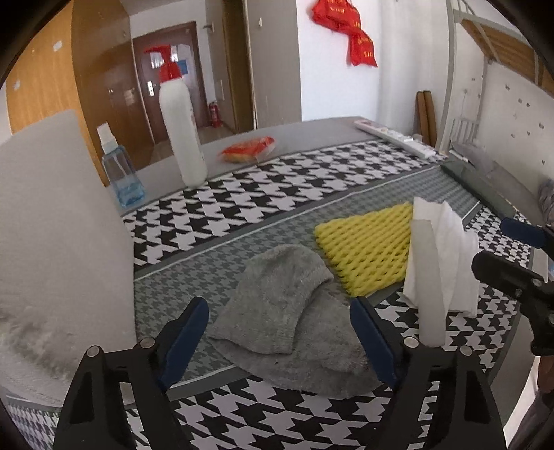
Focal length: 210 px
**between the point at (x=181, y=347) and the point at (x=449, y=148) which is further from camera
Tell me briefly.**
The point at (x=449, y=148), by depth.

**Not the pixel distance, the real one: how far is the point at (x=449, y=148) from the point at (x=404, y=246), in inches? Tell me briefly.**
Approximately 59.4 inches.

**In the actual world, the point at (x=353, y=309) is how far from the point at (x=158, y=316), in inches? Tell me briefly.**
The distance is about 5.5 inches.

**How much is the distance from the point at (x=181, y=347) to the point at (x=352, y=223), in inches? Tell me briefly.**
6.3 inches or so.

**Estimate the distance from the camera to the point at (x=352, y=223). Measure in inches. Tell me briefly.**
It's 7.0 inches away.

